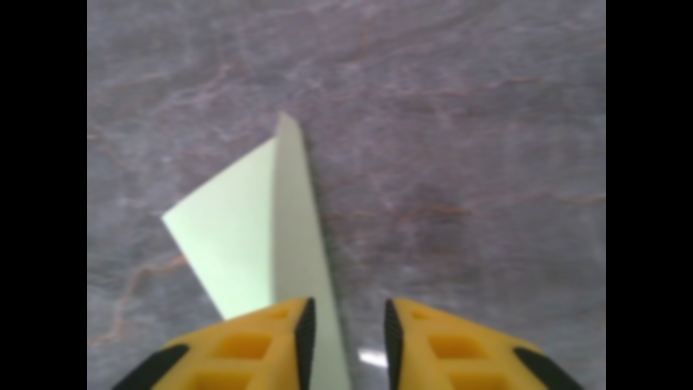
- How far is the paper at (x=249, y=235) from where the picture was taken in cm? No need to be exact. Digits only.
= 17
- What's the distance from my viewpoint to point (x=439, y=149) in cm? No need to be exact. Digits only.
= 15
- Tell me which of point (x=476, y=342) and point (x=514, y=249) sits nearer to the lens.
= point (x=476, y=342)
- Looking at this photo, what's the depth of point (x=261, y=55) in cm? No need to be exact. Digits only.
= 17
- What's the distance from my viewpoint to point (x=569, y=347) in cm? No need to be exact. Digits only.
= 13
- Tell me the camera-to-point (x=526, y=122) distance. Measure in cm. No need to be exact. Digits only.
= 14
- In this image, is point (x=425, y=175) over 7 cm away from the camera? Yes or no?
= yes
